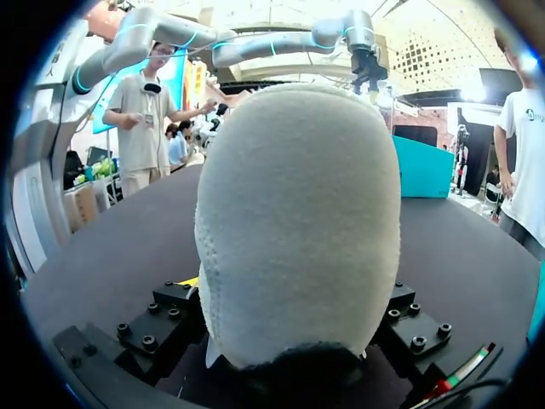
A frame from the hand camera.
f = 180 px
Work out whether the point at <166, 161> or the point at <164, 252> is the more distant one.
the point at <166, 161>
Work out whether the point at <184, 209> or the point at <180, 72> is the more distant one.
the point at <180, 72>
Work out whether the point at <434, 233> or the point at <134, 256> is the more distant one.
the point at <434, 233>
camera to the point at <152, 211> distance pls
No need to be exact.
270 millimetres
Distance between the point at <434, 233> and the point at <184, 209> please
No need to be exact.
422 millimetres
